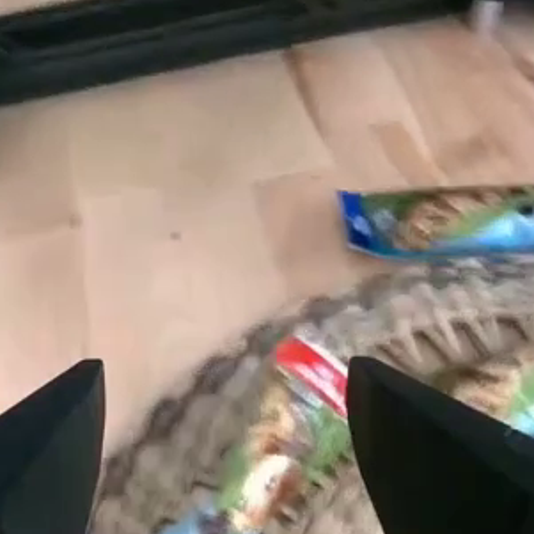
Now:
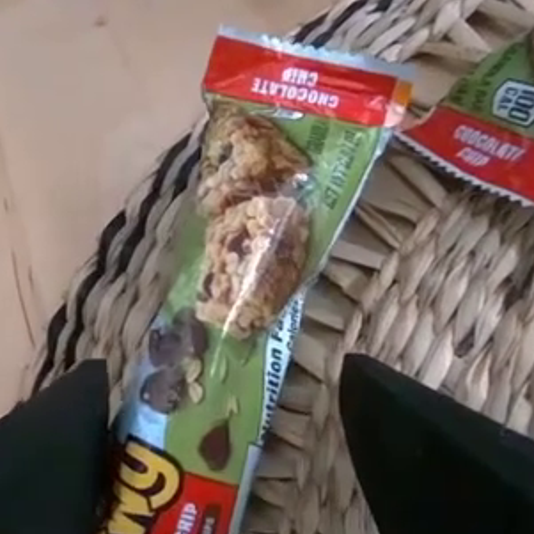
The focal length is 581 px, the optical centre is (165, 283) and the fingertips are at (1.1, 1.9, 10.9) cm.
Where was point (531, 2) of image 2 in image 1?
[453, 340]
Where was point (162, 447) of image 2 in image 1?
out of view
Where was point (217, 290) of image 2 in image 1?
[249, 508]
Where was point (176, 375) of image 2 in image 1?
out of view
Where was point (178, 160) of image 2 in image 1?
[213, 370]
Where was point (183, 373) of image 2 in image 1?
out of view
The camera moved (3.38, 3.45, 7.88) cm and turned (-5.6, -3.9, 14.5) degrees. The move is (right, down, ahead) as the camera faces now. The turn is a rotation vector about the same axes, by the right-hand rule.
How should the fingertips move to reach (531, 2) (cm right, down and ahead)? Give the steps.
Same point in image 1: (453, 340)
Lens distortion: small
Corrected for the turn = (453, 340) rotated by (5.6, 3.9, -14.5) degrees = (502, 203)
Shift in y = 203 - 2 = 201 px
Pixels from centre = 203 - 283 = -80 px
Depth = (focal length * move down - pixels from centre * move ahead) / shift = (581 * 3.45 - (-80) * 7.88) / 201 = (2004.45 - (-630.4)) / 201 = 2634.85 / 201 = 13.1 cm
Right of the camera: about 8.4 cm
Down from the camera: about -6.4 cm
From the fingertips = (right, down, depth) - fingertips = (8.4, -6.4, 13.1) - (1.1, 1.9, 10.9) = (7.3, -8.3, 2.2) cm
Would the fingertips close on that exact spot? no
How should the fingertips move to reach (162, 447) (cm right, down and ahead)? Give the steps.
Same point in image 1: out of view, so can't triangulate
Estimated depth: about 9.2 cm
Right of the camera = (x - centre x) * depth / focal length = (162 - 165) * 9.2 / 581 = 0.0 cm
Down from the camera = (y - centre y) * depth / focal length = (447 - 283) * 9.2 / 581 = 2.6 cm
From the fingertips = (right, down, depth) - fingertips = (0.0, 2.6, 9.2) - (1.1, 1.9, 10.9) = (-1.1, 0.7, -1.7) cm
Would the fingertips close on that exact spot? yes
